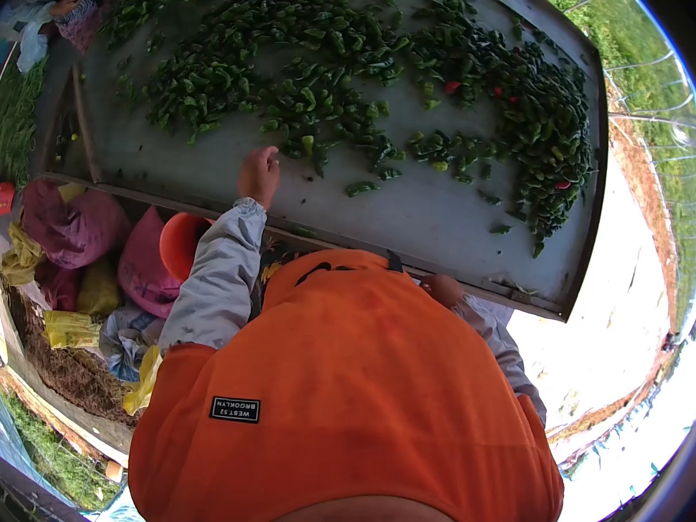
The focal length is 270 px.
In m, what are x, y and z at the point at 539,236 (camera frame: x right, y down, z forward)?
(0.571, -0.071, 0.639)

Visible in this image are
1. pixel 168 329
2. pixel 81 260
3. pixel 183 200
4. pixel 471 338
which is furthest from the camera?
pixel 81 260

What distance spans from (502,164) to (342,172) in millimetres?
433

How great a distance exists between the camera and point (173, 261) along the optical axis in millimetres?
916

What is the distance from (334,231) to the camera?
58.7cm

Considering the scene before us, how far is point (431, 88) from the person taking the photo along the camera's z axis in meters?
0.52

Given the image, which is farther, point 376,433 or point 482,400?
point 482,400

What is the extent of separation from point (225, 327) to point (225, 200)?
14.46 inches

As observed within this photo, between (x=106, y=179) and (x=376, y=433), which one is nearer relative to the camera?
(x=376, y=433)

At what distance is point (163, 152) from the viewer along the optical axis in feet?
1.64

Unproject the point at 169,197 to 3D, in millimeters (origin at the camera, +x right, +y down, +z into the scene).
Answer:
(-440, -160, 543)

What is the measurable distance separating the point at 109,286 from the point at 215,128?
121.8 cm

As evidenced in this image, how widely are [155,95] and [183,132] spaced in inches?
6.14

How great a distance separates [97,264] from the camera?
3.515 ft

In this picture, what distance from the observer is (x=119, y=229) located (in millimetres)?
1012

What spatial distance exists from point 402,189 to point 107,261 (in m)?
1.59

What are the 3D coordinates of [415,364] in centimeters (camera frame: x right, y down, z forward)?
(5.9, 8.8, 21.1)

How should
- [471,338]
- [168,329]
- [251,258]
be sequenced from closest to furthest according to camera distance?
[471,338] → [168,329] → [251,258]

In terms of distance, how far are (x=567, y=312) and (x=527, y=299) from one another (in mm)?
279

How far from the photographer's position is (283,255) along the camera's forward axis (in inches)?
23.74

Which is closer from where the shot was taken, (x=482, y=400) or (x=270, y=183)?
(x=482, y=400)

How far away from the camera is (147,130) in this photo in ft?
1.55

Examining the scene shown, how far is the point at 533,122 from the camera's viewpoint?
503 mm
